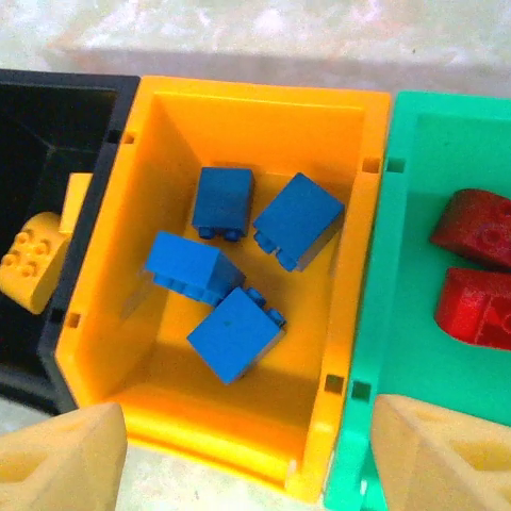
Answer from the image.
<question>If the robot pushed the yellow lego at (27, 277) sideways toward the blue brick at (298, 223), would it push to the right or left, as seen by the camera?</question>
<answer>right</answer>
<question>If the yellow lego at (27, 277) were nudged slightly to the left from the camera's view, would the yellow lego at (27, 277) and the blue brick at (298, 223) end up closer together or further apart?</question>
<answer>further apart</answer>
